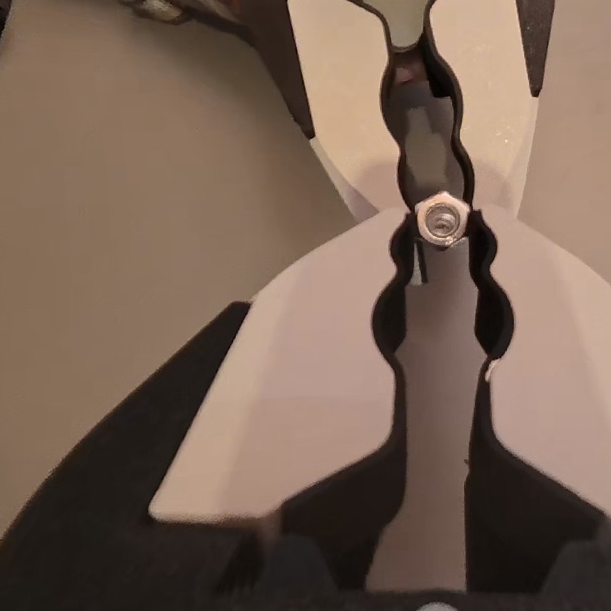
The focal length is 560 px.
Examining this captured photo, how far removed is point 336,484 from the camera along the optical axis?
0.069 metres

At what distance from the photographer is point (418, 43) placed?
0.638 feet

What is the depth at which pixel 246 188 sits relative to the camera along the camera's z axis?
0.971ft

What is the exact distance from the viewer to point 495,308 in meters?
0.093

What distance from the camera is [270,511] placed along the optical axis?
0.224ft

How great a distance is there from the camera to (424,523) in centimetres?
25.1

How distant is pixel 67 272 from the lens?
314 mm

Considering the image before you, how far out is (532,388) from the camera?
75 millimetres

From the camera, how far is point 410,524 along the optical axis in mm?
253
